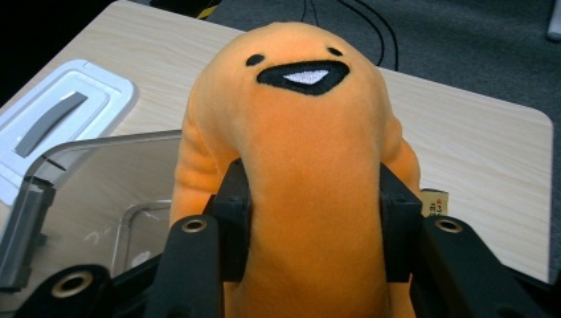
How far is the box at pixel column 99, row 199 to the point at column 130, row 200?
1: 64mm
2: 44mm
Answer:
2
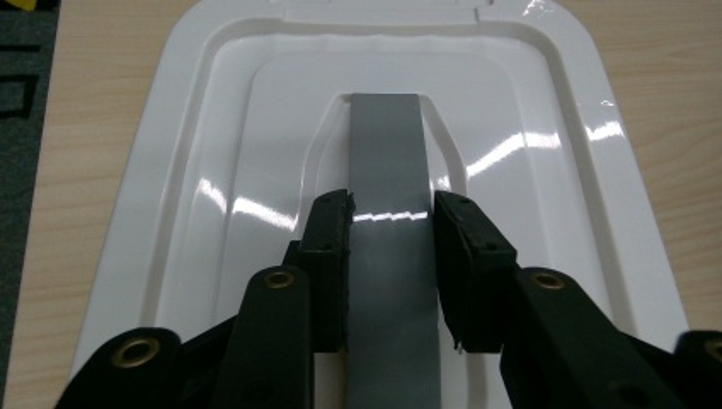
How far is the lid at pixel column 205, row 179 to the point at column 125, row 227?
1: 150mm
2: 36mm
3: 73mm
Answer:
2
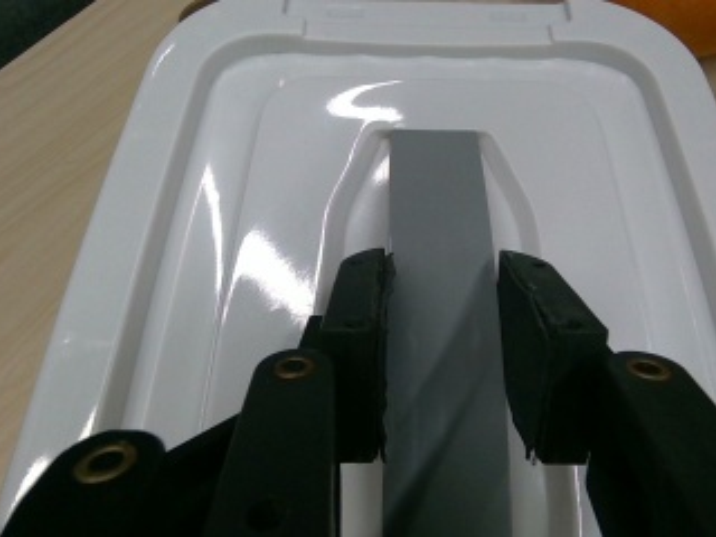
How far is the point at column 88, row 166 to the point at column 269, row 401?
1: 415mm
2: 208mm
3: 294mm
4: 148mm
Answer:
3
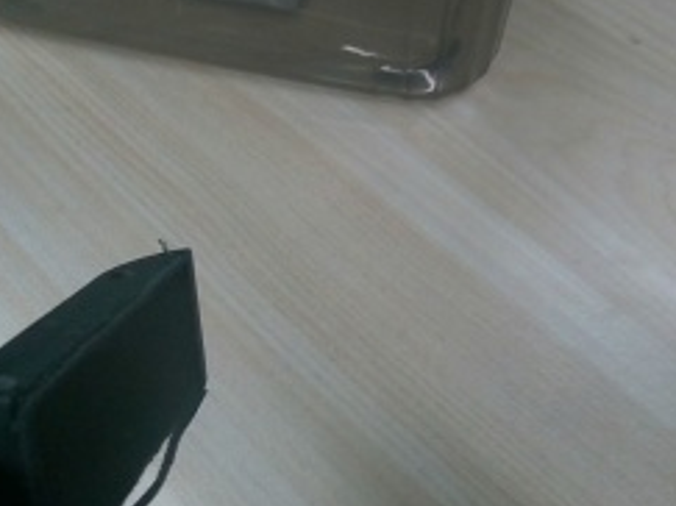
How far is the point at column 198, row 143 to the point at column 363, row 123?
1: 96mm
2: 53mm
3: 29mm
Answer:
2
